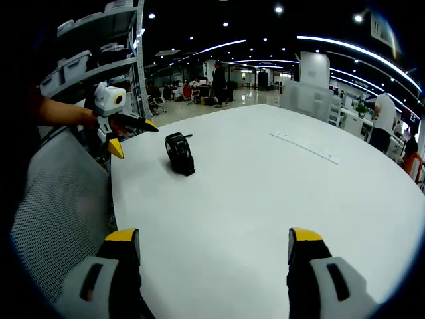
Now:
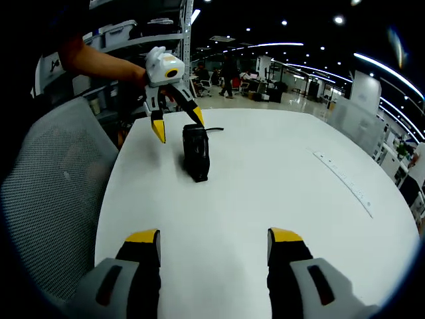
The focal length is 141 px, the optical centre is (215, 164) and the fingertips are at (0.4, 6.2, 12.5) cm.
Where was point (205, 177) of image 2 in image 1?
[193, 170]
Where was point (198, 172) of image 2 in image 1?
[186, 168]
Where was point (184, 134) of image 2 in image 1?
[167, 143]
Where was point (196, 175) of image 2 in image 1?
[186, 171]
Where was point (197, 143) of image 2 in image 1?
[181, 146]
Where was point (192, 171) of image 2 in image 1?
[181, 169]
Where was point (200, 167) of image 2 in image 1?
[187, 164]
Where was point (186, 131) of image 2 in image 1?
[169, 140]
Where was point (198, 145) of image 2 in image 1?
[182, 147]
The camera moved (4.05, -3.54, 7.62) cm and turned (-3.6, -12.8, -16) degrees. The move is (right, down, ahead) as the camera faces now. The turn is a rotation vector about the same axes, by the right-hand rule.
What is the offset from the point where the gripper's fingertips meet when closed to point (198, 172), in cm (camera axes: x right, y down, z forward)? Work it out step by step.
Match in image 1: (186, 168)
Lens distortion: small
Corrected for the turn = (186, 168) rotated by (3.6, 12.8, 16) degrees = (219, 156)
Shift in x = 219 - 198 = 21 px
Pixels from centre = 219 - 215 = 4 px
Depth = (focal length × move right - pixels from centre × move ahead) / shift = (141 × 4.05 - 4 × 7.62) / 21 = (571.05 - 30.48) / 21 = 540.57 / 21 = 25.7 cm
Right of the camera = (x - centre x) × depth / focal length = (198 - 215) × 25.7 / 141 = -3.1 cm
Down from the camera = (y - centre y) × depth / focal length = (172 - 164) × 25.7 / 141 = 1.5 cm
Offset = (right, down, depth) - fingertips = (-3.1, 1.5, 25.7) - (0.4, 6.2, 12.5) = (-3.5, -4.7, 13.2) cm
Between the fingers? no
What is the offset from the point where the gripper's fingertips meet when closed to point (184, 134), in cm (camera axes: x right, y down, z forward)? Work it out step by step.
Match in image 1: (167, 143)
Lens distortion: small
Corrected for the turn = (167, 143) rotated by (3.6, 12.8, 16) degrees = (208, 127)
Shift in x = 208 - 184 = 24 px
Pixels from centre = 208 - 215 = -7 px
Depth = (focal length × move right - pixels from centre × move ahead) / shift = (141 × 4.05 - (-7) × 7.62) / 24 = (571.05 - (-53.34)) / 24 = 624.39 / 24 = 26.0 cm
Right of the camera ≈ -5.9 cm
Down from the camera ≈ -5.7 cm
Offset = (right, down, depth) - fingertips = (-5.9, -5.7, 26.0) - (0.4, 6.2, 12.5) = (-6.3, -11.9, 13.5) cm
Between the fingers? no
